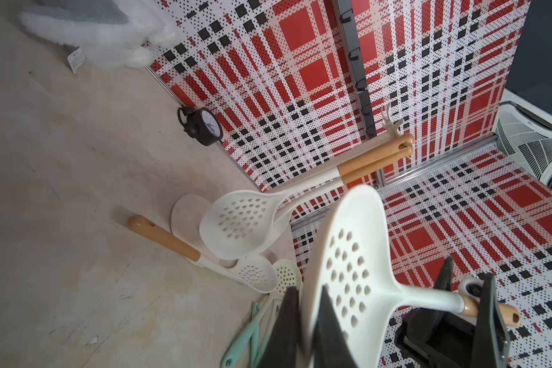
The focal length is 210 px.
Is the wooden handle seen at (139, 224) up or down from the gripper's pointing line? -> down
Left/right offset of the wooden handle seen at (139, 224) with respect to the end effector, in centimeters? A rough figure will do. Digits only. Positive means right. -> -22
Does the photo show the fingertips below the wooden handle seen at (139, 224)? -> yes
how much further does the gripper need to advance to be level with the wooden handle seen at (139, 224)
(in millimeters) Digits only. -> 157
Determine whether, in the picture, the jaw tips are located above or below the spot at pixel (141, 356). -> above
